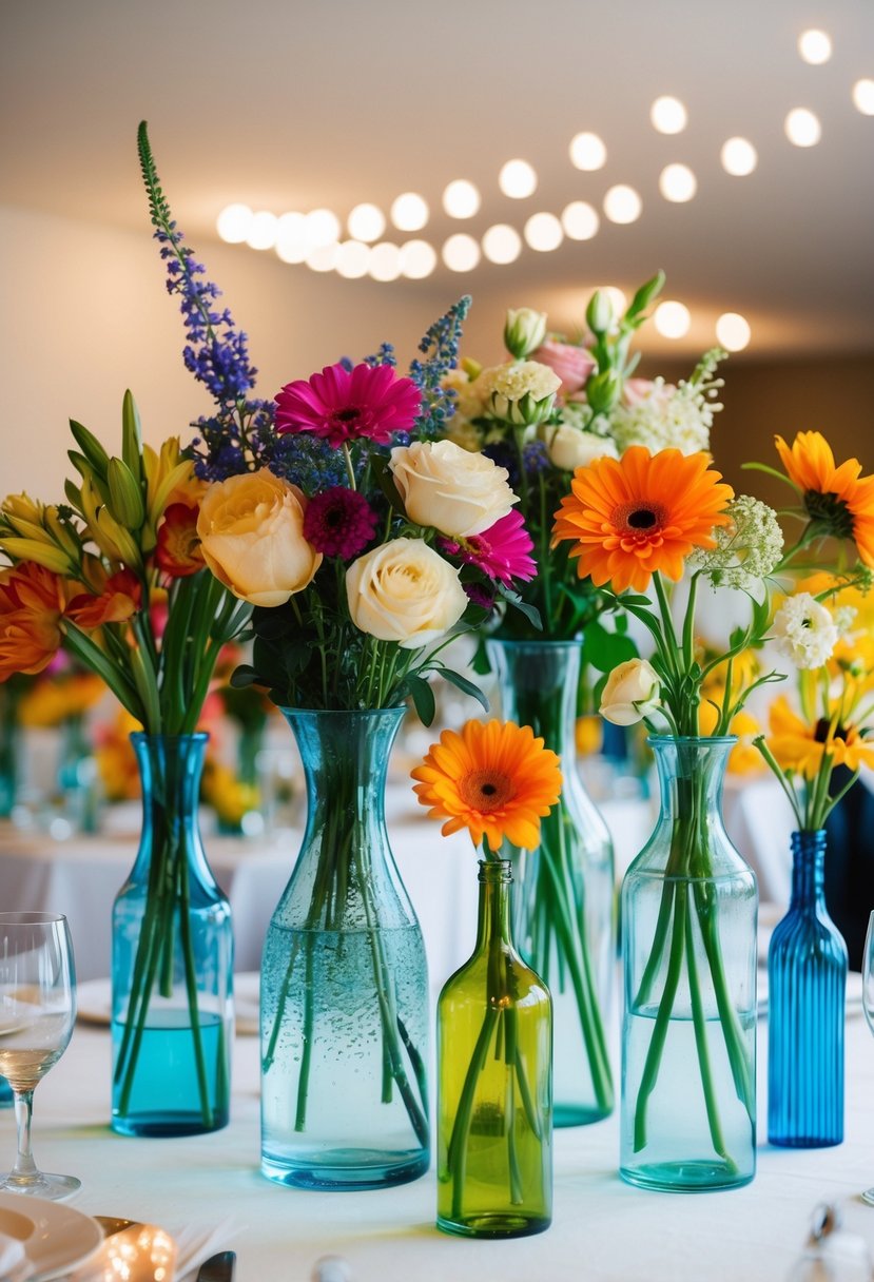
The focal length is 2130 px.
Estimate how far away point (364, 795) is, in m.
1.20
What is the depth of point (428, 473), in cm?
113.8
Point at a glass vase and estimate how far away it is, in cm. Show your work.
Location: (565, 882)
Edges: (539, 644), (588, 1121)
Apparent size = √((588 − 539)² + (1121 − 644)²) = 480 px
True size ≈ 29.8 cm
Distance from the camera = focal length × true size ÷ apparent size = 2130 × 29.8 ÷ 480 = 132.2 cm
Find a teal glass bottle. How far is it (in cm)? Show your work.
Location: (343, 977)
Edges: (343, 1188), (346, 712)
Apparent size = √((346 − 343)² + (1188 − 712)²) = 476 px
True size ≈ 26.6 cm
Distance from the camera = focal length × true size ÷ apparent size = 2130 × 26.6 ÷ 476 = 119.0 cm
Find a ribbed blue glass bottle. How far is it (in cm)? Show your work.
Location: (807, 1012)
Edges: (803, 1147), (809, 832)
Apparent size = √((809 − 803)² + (1147 − 832)²) = 315 px
True size ≈ 18.5 cm
Distance from the camera = focal length × true size ÷ apparent size = 2130 × 18.5 ÷ 315 = 125.1 cm
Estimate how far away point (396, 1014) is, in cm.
118.8
